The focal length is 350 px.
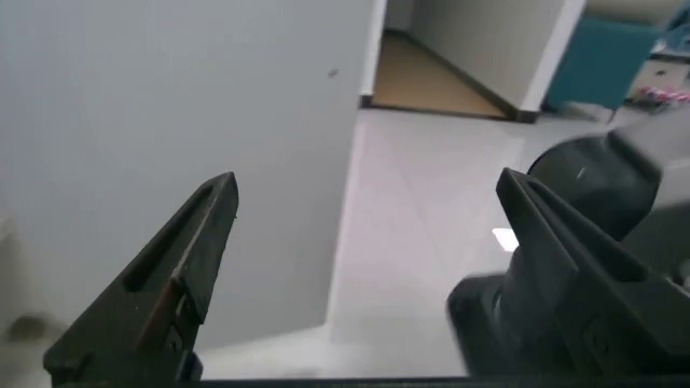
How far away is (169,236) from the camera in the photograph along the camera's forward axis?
91 mm

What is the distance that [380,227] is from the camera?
3.250 ft

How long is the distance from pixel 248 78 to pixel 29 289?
0.368 m

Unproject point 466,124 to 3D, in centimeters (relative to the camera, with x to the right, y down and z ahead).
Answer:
(60.6, -36.6, 173.3)

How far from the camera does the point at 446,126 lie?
1.671 meters

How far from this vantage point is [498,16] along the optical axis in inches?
76.95

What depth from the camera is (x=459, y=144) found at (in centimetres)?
152.8

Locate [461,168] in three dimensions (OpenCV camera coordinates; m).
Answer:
(0.456, -0.115, 1.354)

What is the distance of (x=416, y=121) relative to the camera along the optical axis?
1.681 meters

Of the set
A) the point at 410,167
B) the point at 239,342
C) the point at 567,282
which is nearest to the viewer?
the point at 567,282

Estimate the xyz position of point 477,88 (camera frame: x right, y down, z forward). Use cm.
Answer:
(80.7, -66.3, 211.8)

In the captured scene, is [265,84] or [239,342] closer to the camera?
[265,84]

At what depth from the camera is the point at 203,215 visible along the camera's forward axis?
0.321 ft

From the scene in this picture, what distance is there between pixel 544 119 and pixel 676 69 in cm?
135.3

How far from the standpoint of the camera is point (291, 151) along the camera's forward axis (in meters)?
0.414

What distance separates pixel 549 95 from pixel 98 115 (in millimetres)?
2105

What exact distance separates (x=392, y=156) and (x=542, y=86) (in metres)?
0.984

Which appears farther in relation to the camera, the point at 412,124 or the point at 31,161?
the point at 412,124

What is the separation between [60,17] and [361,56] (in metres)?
0.274

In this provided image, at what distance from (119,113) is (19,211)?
15.7cm

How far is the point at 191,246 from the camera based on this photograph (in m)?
0.087

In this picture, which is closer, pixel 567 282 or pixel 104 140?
pixel 567 282

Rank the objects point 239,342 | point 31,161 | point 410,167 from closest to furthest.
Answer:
point 31,161 < point 239,342 < point 410,167
